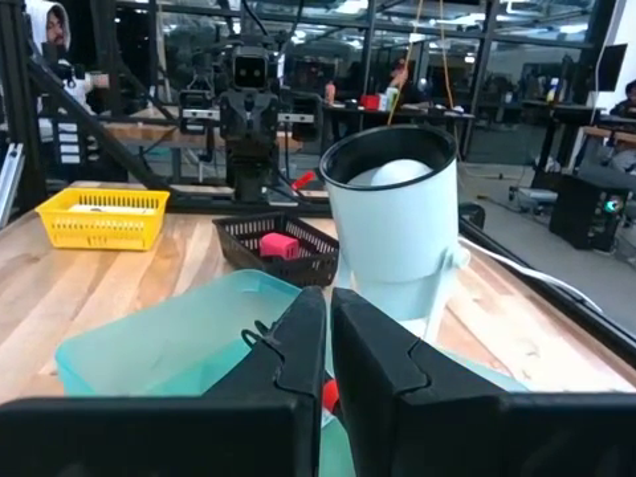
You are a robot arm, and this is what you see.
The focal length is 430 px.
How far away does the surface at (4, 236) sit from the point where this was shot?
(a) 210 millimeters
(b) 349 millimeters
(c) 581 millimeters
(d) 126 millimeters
c
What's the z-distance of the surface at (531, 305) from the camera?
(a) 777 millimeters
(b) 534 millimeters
b
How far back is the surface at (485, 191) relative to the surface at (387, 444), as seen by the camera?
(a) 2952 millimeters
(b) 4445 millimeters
b
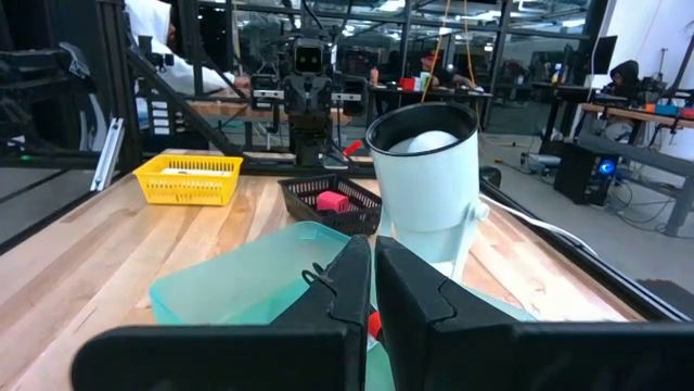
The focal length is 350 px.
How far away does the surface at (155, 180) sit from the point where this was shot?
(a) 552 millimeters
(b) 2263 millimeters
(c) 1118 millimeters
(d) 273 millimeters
a
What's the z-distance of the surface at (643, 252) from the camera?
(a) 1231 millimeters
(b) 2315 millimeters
b
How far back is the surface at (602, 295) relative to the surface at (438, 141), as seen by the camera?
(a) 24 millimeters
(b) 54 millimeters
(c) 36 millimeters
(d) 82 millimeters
d
